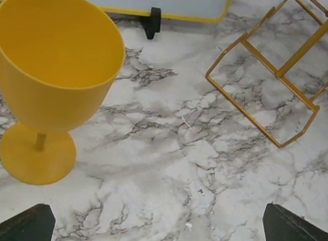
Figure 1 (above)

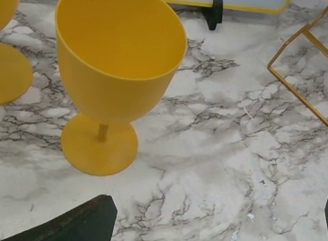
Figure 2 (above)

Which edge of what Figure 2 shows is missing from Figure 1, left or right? left
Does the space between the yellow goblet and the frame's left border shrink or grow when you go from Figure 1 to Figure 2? grow
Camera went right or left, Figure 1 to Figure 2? left
